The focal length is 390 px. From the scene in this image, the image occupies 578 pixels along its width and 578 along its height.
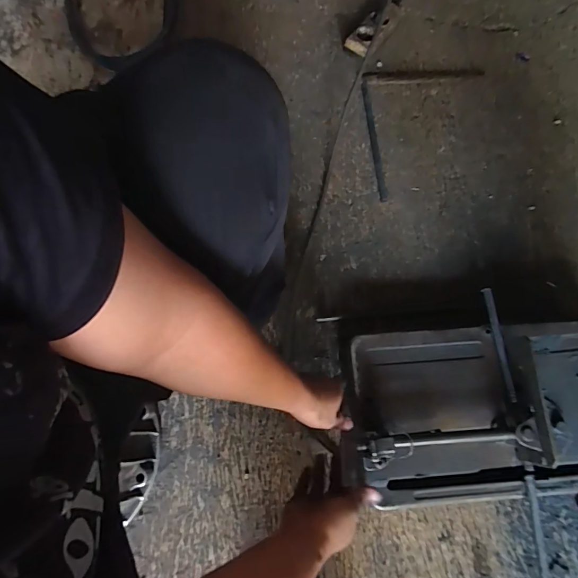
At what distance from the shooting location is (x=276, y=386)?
39.9cm

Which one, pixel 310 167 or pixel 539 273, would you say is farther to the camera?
pixel 310 167

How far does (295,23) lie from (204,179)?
2.370 ft

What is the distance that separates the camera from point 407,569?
0.592 m

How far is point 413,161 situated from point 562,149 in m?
0.306

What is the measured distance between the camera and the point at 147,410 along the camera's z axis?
618 mm

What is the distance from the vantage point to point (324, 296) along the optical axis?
0.704 meters

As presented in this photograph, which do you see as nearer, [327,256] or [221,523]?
[221,523]

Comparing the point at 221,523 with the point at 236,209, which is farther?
the point at 221,523

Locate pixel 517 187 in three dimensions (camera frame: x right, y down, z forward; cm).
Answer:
(44.1, -19.5, 76.0)

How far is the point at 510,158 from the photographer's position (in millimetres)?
780

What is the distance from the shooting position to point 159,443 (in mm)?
635

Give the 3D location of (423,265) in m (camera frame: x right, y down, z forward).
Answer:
(0.245, -0.042, 0.715)

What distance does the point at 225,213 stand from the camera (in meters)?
0.321

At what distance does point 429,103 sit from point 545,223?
330 mm

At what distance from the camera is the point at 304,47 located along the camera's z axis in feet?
2.730

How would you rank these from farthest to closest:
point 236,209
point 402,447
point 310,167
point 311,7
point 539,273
point 311,7
point 310,167
point 539,273
point 402,447
point 236,209

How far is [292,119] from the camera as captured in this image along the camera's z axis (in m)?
0.798

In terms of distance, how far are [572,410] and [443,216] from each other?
1.246 feet

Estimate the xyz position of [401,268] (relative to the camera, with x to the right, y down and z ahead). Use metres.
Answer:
(0.205, -0.038, 0.715)

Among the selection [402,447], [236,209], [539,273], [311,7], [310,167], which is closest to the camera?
[236,209]

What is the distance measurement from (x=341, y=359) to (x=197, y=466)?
0.955 ft

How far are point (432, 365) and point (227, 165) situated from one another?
46.1cm
